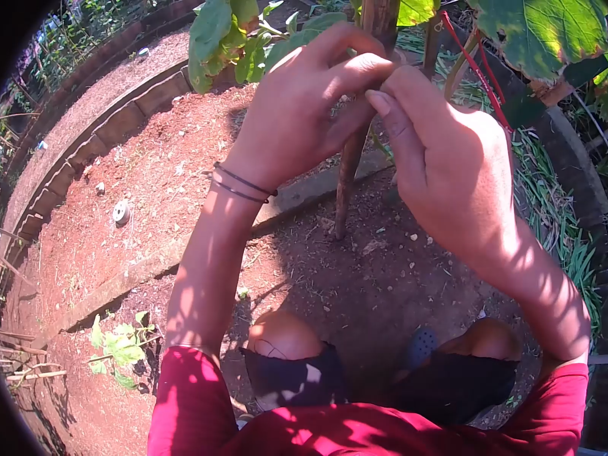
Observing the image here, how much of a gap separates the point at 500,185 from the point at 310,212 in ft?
2.22

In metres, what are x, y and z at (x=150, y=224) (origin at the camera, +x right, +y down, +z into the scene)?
(-0.651, -0.017, 0.833)

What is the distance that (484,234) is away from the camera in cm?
10.7

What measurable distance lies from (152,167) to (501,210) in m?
1.24

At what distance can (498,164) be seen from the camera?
9.0 cm

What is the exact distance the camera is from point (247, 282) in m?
0.71

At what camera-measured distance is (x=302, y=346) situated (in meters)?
0.29

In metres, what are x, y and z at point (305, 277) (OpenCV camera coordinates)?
(0.003, 0.154, 0.723)

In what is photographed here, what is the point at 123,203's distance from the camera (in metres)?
0.84

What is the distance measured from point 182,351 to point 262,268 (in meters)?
0.51

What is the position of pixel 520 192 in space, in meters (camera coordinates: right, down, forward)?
(1.179, -0.214, 0.859)

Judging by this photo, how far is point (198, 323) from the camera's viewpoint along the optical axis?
234 mm

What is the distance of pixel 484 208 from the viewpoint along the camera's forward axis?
0.328 feet

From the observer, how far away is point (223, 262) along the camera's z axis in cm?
21.8

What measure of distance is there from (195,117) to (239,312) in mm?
927

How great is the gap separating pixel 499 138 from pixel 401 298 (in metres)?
0.70

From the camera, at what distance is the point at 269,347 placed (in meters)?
0.28
